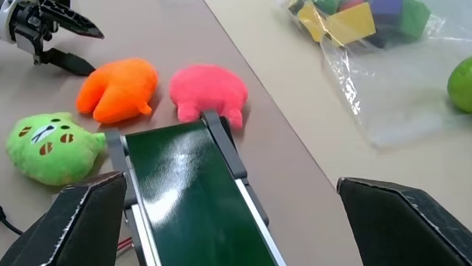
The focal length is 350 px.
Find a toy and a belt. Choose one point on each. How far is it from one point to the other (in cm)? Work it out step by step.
Toy: pixel (118, 90), depth ≈ 40.8 cm
Belt: pixel (197, 220), depth ≈ 28.7 cm
Gap across the image ≈ 16.6 cm
Depth gap = 40.8 − 28.7 = 12.1 cm
Straight-line distance = √(gap across the image² + depth gap²) = √(16.6² + 12.1²) = 20.5 cm
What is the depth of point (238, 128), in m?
0.423
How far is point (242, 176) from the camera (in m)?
0.321
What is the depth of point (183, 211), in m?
0.291
